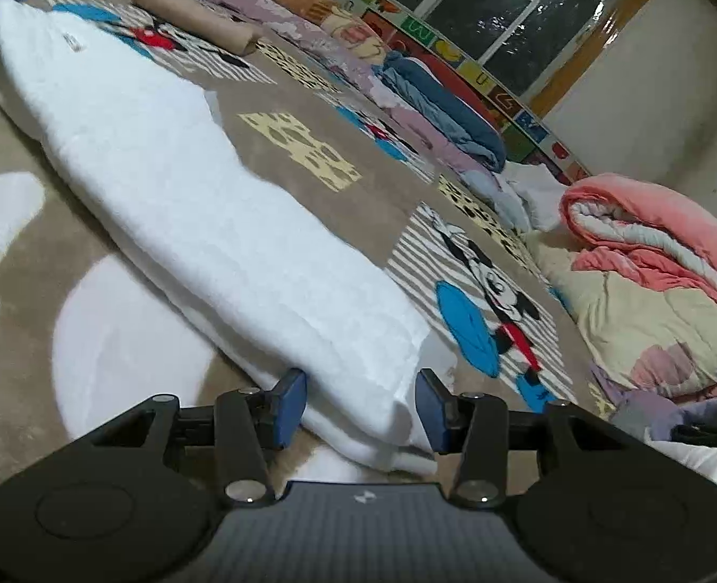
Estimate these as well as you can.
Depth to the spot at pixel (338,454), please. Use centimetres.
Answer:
16.9
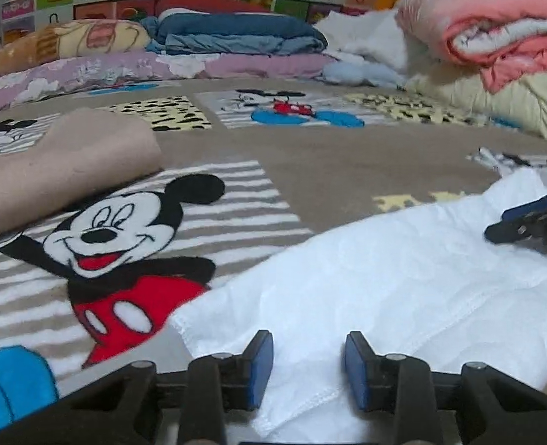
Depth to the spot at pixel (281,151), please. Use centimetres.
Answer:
42.7
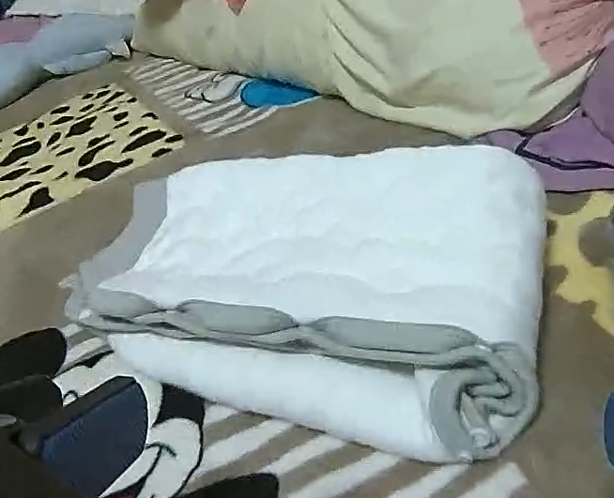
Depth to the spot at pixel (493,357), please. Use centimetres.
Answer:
23.5
